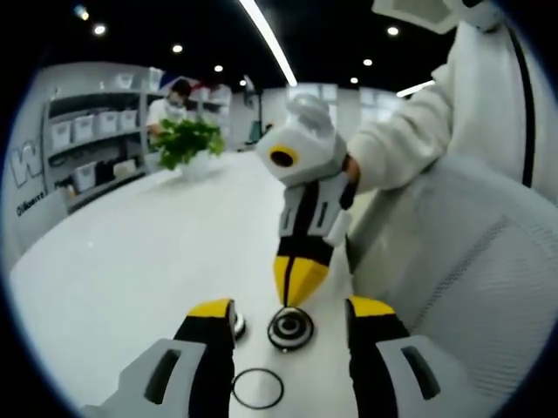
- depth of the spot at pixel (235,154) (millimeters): 1618
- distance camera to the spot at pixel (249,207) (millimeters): 457
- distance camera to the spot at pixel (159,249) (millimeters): 284
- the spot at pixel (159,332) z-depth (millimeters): 140
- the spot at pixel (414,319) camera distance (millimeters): 138
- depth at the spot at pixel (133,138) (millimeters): 1883
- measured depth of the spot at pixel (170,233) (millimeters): 338
